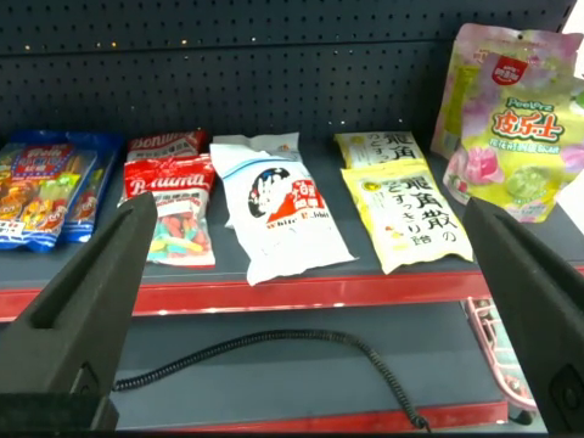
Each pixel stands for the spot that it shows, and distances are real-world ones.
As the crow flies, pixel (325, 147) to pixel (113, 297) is 562 mm.
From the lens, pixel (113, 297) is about 94 mm away.
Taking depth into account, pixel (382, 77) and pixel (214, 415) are 629 mm apart.
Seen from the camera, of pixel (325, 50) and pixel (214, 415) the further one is pixel (214, 415).
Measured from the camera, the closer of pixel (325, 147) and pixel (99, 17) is pixel (99, 17).
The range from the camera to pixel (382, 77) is 587 mm.
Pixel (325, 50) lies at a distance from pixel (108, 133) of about 348 mm.
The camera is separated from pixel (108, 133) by 615 mm.
